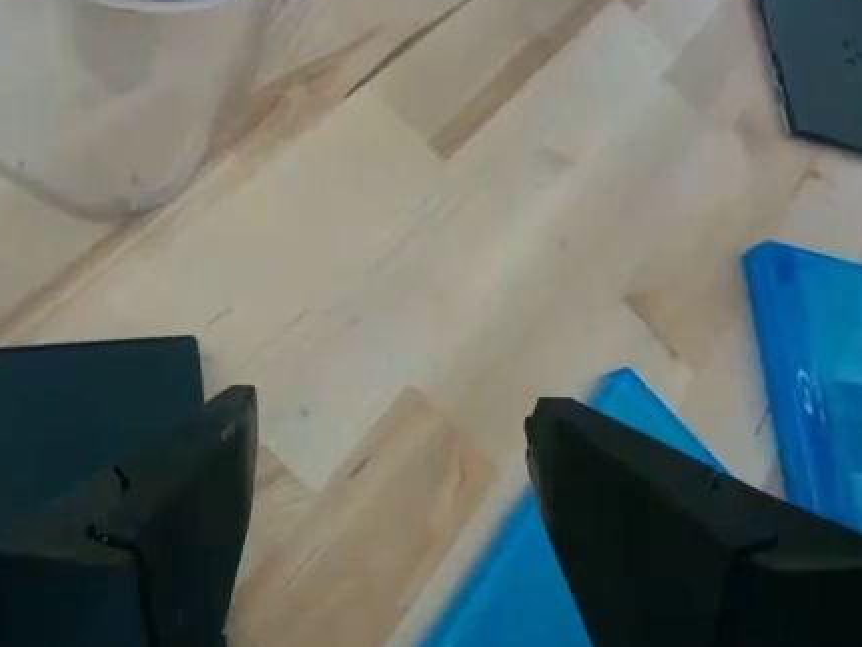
Input: tcp to the blue case at pixel (861,326) along the approach axis, how far
A rough figure will do. Tell me briefly.
Output: Close to 185 millimetres.
Input: How far do the fingertips need to slide left or right to match up with the blue case at pixel (861,326)? A rough figure will do. Reply in plain English.
Output: 237 millimetres right to line up with the blue case at pixel (861,326).
